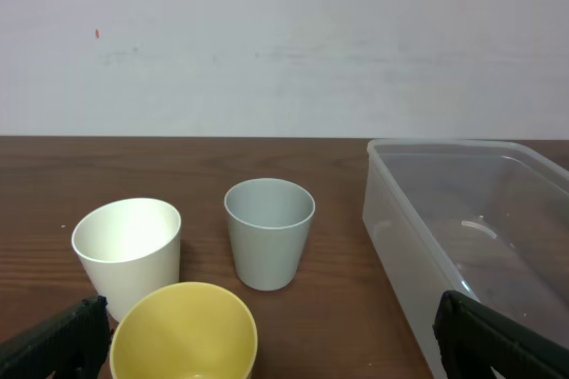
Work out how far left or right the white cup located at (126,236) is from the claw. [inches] Estimate: 4.7 inches to the left.
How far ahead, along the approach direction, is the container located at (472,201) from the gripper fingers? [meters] Close to 0.294 meters.
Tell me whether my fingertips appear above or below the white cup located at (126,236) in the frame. In the frame, the fingertips are below the white cup located at (126,236).
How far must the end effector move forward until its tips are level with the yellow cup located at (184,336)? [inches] Approx. 3.5 inches.
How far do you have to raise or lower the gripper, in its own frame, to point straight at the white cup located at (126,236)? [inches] The gripper's vertical error to the white cup located at (126,236), expressed in its own frame, is 3.6 inches down.
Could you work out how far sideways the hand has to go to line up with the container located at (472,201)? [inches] 9.9 inches to the right, approximately.
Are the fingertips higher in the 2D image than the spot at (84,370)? Yes.
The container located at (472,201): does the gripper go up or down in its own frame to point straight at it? In gripper coordinates, the vertical direction toward the container located at (472,201) is down.
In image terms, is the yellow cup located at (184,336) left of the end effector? Yes.
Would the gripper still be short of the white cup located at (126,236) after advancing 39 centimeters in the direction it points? No.
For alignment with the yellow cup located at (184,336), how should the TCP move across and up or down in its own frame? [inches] It's 2.1 inches to the left and 4.5 inches down in the gripper's frame.
